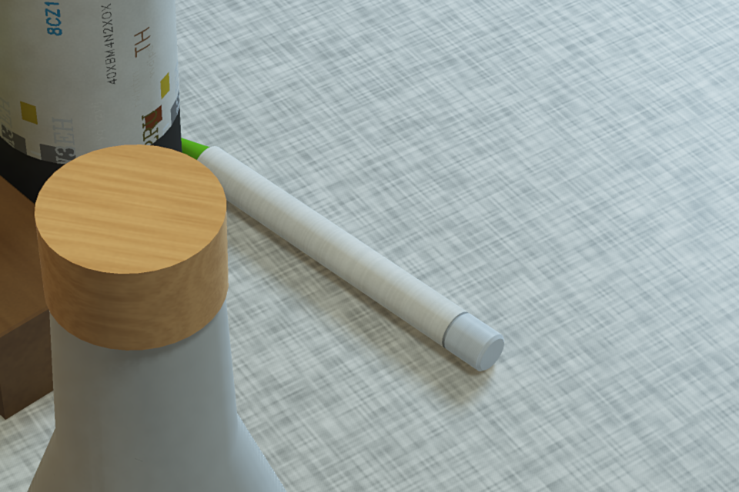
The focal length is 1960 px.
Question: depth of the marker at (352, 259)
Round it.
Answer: 24 inches

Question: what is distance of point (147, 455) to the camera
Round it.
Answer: 13 inches

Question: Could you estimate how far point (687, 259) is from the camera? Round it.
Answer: 25 inches

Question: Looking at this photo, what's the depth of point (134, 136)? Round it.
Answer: 24 inches

